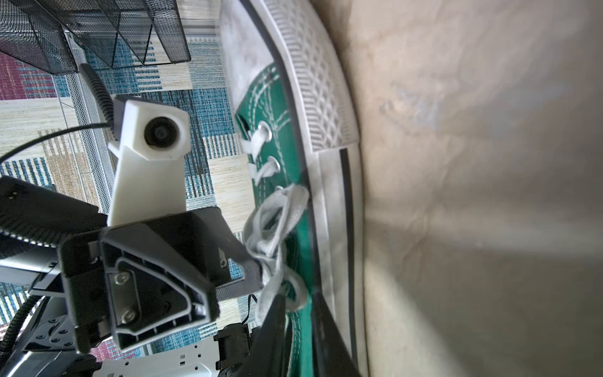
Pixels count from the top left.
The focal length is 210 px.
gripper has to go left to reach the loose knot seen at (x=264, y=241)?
Yep
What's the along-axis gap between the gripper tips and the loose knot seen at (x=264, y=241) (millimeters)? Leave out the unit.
20
